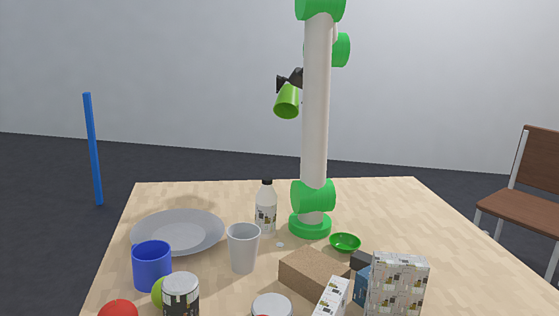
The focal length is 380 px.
From the viewpoint of this photo, the cup at x=243, y=248 is 87 cm away.
The bottle at x=266, y=209 lies at a distance from the plate at x=180, y=230 of about 26 cm.
The actual distance between the cup at x=243, y=248 and the surface at x=312, y=185 is close to 28 cm.
The estimated depth of the bottle at x=266, y=209 from the camera is 103 cm.
The direct distance between the surface at x=167, y=217 and the surface at x=178, y=313 works out to 48 cm.
From where the picture was taken, the surface at x=233, y=263 is about 90 cm away.
The straight-line distance between the surface at x=175, y=255 and the surface at x=233, y=263 is 15 cm.
